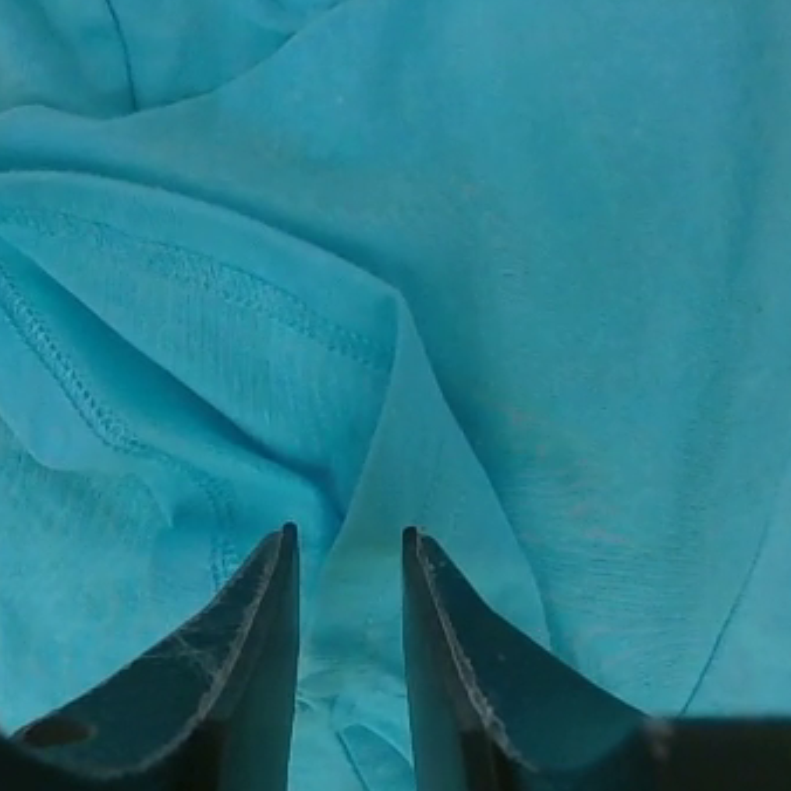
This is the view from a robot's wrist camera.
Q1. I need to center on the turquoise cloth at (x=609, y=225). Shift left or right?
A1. right

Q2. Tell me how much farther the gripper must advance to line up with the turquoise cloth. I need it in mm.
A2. about 54 millimeters

